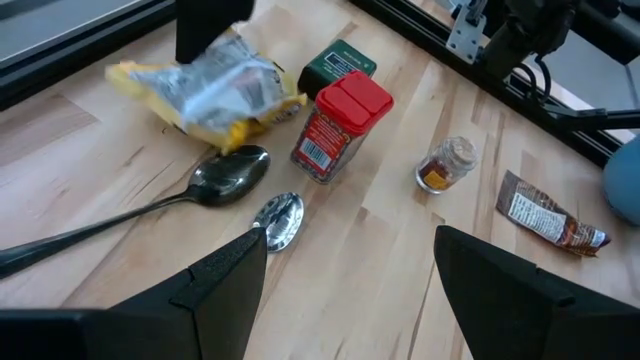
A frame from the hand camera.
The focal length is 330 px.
left/right distance from the fingertips to the shiny metal spoon at 161,201
Answer in millimeters.
133mm to the left, roughly.
how far forward along the gripper's axis is the smaller shiny spoon at 281,219 relative to the finger tips
Answer in millimeters.
Approximately 140mm.
Please find the distance between the red-lidded spice tin at 340,124 and the gripper's fingertips. Answer in millimeters.
roughly 151mm
Quick sanity check: is the flat green tin at 337,60 closer than 100mm to the end effector tips?
nope
